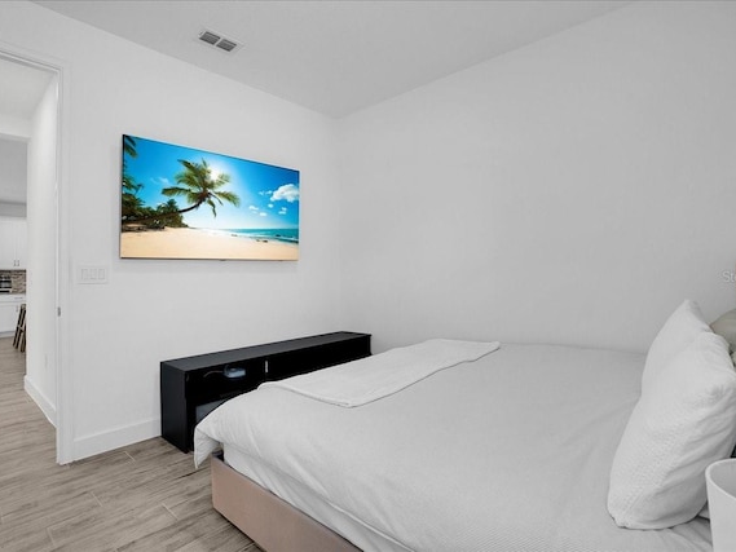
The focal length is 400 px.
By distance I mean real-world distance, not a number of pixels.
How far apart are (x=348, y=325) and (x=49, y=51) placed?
119 inches

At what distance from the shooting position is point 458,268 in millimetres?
3222

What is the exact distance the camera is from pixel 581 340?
8.56ft

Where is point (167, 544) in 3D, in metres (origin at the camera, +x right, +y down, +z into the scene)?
(-0.81, 1.09, 1.64)

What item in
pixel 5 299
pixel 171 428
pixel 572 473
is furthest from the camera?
pixel 5 299

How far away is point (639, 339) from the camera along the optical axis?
94.5 inches

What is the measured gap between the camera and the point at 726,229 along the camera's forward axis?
2.13 metres

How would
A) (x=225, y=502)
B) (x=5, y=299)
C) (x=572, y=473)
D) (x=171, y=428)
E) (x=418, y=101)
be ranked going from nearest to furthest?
(x=572, y=473)
(x=225, y=502)
(x=171, y=428)
(x=418, y=101)
(x=5, y=299)

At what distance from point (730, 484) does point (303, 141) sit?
3.79 metres

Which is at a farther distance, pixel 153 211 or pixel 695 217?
pixel 153 211

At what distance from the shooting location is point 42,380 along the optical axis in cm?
340

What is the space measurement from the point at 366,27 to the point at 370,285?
6.97ft

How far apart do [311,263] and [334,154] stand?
1175 mm

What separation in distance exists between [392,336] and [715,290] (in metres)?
2.33

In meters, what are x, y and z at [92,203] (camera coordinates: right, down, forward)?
(-1.75, -0.46, 2.57)

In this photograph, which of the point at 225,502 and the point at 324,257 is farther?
the point at 324,257

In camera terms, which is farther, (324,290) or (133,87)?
(324,290)

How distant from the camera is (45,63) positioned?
2359 mm

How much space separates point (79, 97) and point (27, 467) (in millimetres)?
2233

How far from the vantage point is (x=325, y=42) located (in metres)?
2.77

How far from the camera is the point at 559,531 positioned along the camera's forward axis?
2.66ft

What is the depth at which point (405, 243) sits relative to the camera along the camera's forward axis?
3.59m

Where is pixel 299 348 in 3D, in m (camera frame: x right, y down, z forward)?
(-0.54, 0.58, 3.19)
